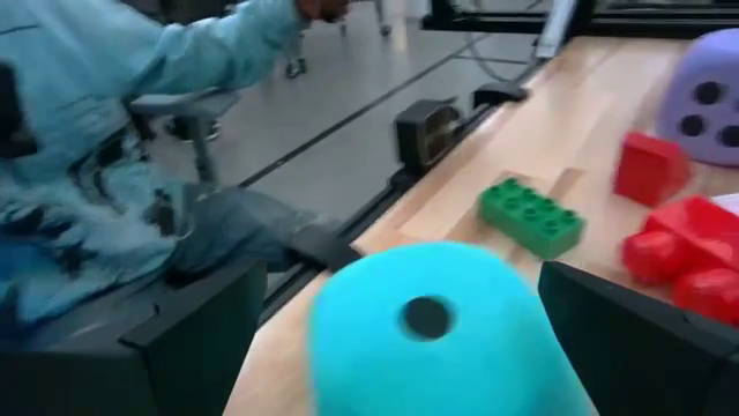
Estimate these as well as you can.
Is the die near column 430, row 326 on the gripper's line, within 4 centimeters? Yes.
